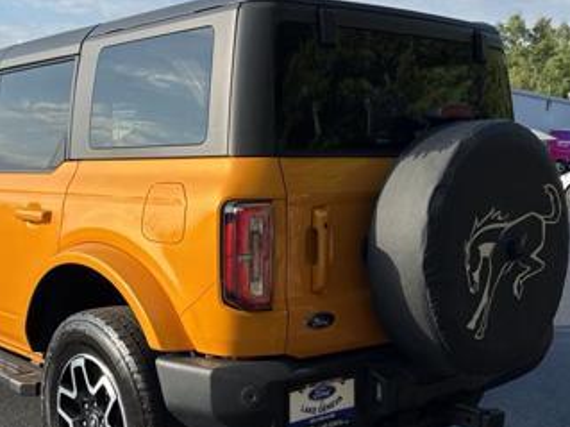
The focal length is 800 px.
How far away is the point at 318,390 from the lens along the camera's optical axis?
2900mm

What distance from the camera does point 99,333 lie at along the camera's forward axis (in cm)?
303

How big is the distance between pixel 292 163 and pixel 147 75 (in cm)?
81

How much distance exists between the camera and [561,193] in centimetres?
340

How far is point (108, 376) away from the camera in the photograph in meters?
3.08

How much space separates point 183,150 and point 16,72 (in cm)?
161

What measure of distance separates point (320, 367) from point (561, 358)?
380 centimetres

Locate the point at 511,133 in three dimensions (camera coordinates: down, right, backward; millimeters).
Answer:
(-295, 835, -3117)

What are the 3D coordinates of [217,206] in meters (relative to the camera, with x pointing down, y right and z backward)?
(-0.02, -0.23, -2.72)

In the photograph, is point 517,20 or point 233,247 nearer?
point 233,247

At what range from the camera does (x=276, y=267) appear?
9.17ft

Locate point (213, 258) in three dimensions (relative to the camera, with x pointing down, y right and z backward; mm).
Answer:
(152, -245, -2729)

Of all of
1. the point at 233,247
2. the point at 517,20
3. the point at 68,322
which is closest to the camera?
the point at 233,247

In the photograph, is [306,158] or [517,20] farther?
[517,20]

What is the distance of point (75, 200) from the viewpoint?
337 centimetres

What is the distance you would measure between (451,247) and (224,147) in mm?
861

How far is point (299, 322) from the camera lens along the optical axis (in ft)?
9.43

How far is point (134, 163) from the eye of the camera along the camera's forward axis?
319 centimetres

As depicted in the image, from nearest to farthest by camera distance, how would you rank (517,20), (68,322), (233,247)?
(233,247)
(68,322)
(517,20)

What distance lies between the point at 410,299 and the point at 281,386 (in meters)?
0.54

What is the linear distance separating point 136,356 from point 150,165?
0.74 metres

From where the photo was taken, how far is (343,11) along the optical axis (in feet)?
10.4
